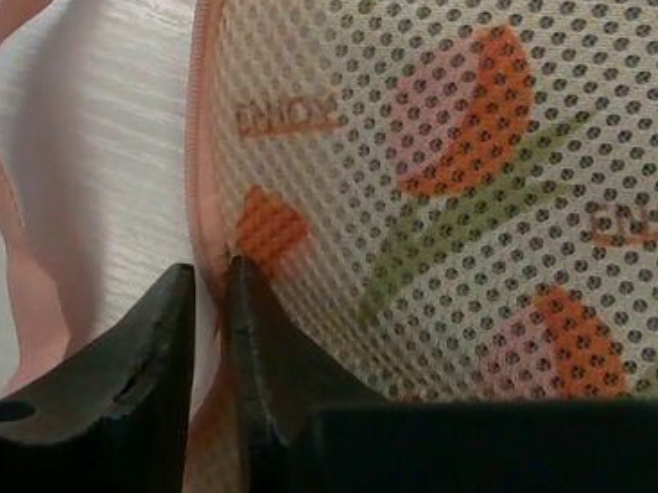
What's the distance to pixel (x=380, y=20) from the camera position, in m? 0.122 m
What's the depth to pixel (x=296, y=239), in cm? 13.5 cm
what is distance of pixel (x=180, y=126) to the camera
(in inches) 5.9 in
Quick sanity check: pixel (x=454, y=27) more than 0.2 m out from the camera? no
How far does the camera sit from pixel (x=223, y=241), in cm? 13.9 cm
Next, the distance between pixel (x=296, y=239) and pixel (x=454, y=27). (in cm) 4.7 cm
